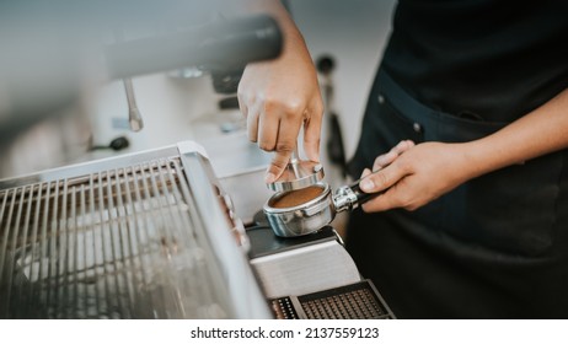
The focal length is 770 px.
1. Depth estimate for the drip tray at 335,304, please. In centimeters, please.
72.3
2. how far the drip tray at 335,304 from the spot at pixel 485,44
In centimeters, please.
40.4
3. dist the spot at pixel 507,15 to the spot at pixel 485,35? In centimeters, please.
3.7
4. So how far away from us is the spot at pixel 421,23 in this picture? In centimeters, please.
100.9
5. What's the depth of the spot at pixel 485,35 in this frame? In centimeters, please.
94.2
6. What's the distance to the spot at pixel 485,44 from the camera position? In centimeters, please.
93.9
